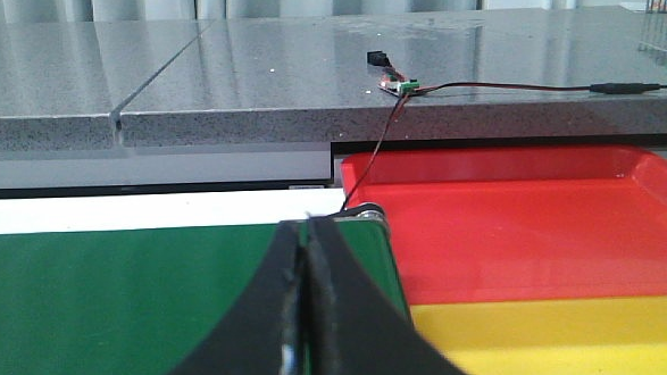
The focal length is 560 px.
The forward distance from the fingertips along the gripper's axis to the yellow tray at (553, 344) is 0.196 m.
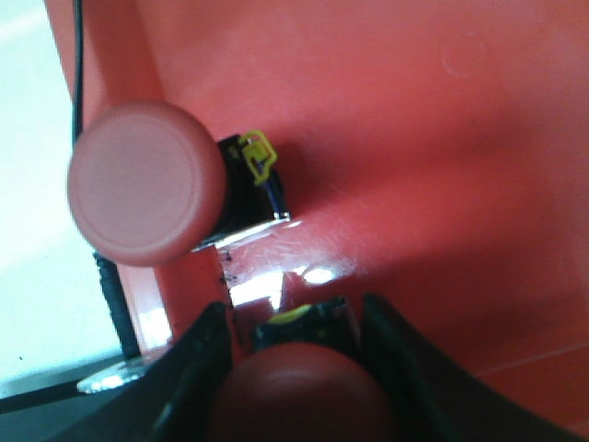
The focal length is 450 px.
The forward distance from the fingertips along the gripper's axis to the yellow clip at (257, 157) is 0.038 m.
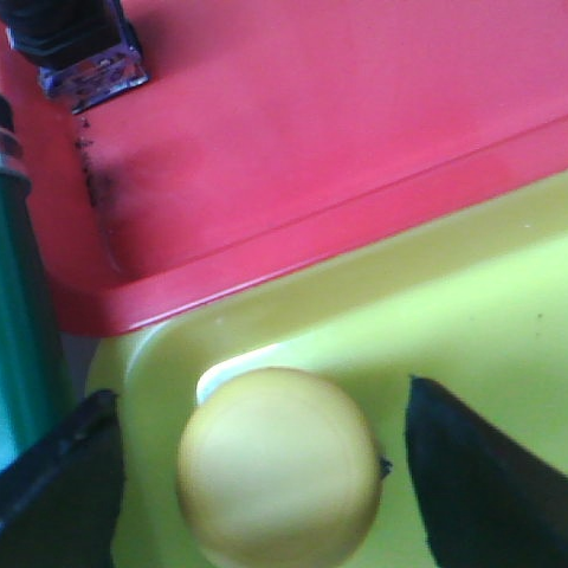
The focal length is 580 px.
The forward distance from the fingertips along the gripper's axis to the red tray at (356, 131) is 0.113 m.
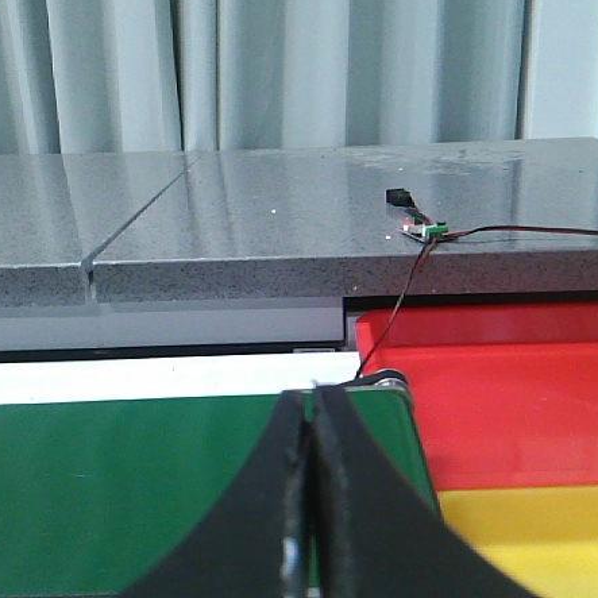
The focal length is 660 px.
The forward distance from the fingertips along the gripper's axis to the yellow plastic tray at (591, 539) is 0.195 m.
